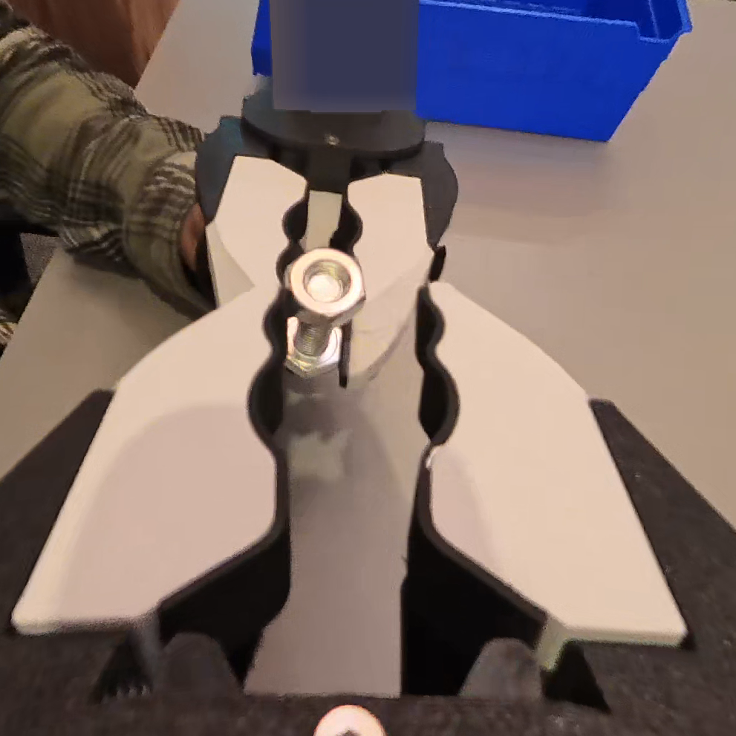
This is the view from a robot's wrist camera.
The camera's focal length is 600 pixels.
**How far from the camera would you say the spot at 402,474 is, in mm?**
Maybe 331 mm.

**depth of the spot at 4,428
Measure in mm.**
About 327 mm.

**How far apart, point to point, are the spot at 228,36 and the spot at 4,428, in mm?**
I'd say 385 mm.

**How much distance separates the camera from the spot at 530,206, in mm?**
The spot at 530,206 sits about 435 mm away.

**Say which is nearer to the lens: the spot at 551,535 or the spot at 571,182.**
The spot at 551,535 is nearer.

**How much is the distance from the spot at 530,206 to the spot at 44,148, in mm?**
The distance is about 326 mm.

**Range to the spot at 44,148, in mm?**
Looks like 349 mm.

